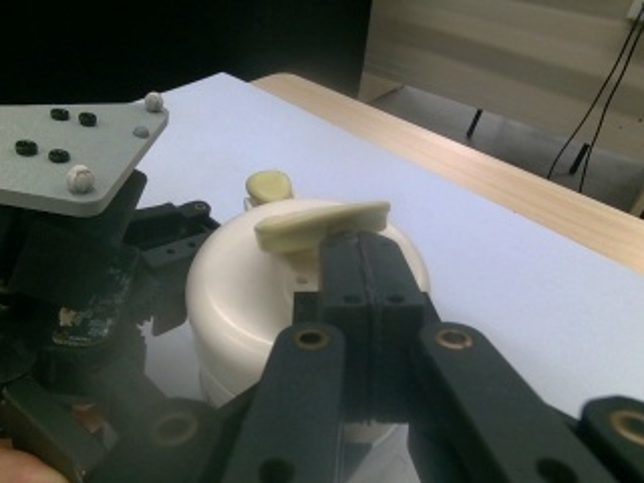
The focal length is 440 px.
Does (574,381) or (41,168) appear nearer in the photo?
(41,168)

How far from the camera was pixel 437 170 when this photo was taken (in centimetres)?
43.5

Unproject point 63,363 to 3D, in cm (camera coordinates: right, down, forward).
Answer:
(-7.3, 3.5, 12.2)

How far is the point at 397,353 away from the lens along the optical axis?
0.078m

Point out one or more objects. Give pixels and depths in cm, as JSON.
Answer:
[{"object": "pale yellow handle", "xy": [323, 226], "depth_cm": 10.2}, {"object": "round yellow knob", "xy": [268, 186], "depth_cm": 17.4}]

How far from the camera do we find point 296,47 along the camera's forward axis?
3.738ft

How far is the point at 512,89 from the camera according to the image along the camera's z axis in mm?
1350

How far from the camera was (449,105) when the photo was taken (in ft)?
6.477

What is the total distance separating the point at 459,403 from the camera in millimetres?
56

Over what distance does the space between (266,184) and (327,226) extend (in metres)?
0.079

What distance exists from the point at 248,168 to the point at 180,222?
0.206m

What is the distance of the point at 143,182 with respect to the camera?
0.130 m

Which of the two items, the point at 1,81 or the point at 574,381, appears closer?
the point at 574,381

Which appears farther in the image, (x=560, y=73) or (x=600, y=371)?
(x=560, y=73)

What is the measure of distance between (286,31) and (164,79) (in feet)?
1.234

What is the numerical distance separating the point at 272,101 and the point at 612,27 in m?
1.095

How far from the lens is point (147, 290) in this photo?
15.5 cm

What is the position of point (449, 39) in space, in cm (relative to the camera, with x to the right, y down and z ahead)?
(40.3, -63.8, 137.9)
